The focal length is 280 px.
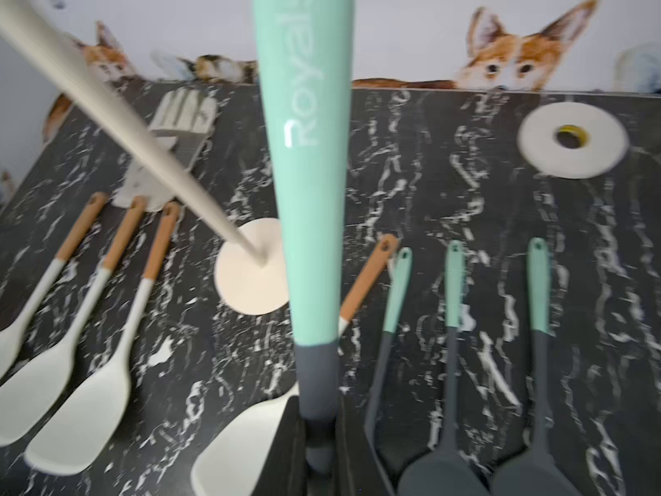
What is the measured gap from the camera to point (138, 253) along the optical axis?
437 mm

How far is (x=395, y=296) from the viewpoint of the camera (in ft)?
1.131

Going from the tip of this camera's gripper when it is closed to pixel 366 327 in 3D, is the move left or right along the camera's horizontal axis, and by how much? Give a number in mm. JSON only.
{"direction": "right", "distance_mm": 46}

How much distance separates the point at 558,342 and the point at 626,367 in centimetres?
6.2

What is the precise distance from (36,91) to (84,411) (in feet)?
2.216

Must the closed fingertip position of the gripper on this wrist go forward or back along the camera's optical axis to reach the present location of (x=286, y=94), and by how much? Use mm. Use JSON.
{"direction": "back", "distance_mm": 54}

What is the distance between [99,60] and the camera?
610mm

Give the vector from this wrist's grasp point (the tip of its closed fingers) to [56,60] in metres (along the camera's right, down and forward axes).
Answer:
(-0.135, -0.140, 0.041)

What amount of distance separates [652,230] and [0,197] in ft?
3.679

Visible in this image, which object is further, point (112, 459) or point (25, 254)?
point (25, 254)

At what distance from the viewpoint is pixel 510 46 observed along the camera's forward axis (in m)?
0.429

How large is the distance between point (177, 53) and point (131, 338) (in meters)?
0.516

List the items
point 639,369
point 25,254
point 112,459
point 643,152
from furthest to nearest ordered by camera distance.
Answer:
1. point 25,254
2. point 643,152
3. point 112,459
4. point 639,369

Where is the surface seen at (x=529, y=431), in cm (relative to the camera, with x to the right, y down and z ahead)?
(20.3, 17.5, 28.7)

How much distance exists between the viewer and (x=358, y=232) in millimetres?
398

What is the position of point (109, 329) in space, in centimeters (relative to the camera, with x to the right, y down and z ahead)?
(-32.5, 11.1, 39.6)

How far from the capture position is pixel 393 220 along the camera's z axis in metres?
0.398

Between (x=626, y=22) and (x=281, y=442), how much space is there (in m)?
0.605

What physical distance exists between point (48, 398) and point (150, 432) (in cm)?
14.7

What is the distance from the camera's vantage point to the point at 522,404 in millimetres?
297

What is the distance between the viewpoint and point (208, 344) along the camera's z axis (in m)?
0.368

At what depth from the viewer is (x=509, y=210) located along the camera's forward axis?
380mm

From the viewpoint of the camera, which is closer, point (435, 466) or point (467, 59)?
point (435, 466)

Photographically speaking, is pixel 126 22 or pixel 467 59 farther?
pixel 126 22

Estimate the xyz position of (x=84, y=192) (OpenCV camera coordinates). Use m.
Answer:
(-0.460, -0.097, 0.506)

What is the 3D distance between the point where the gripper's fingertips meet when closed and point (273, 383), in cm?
27.2

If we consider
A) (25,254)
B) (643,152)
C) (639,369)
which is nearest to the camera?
(639,369)
